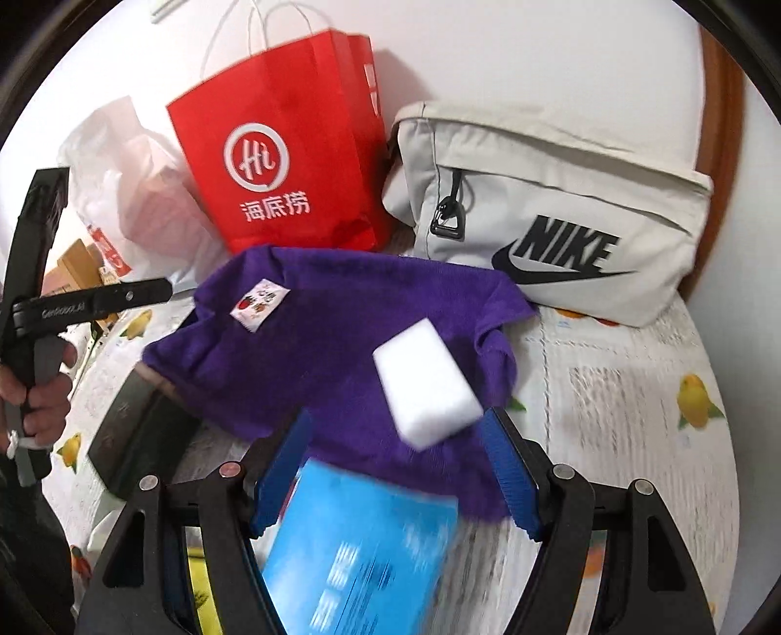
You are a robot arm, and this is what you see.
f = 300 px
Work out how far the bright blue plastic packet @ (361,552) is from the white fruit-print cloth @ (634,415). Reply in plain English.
About 234mm apart.
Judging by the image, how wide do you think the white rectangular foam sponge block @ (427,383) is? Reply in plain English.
About 51mm across.
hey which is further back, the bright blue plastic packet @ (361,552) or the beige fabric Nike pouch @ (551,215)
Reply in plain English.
The beige fabric Nike pouch is deeper.
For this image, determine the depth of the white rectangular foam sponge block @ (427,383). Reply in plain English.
Approximately 185mm.
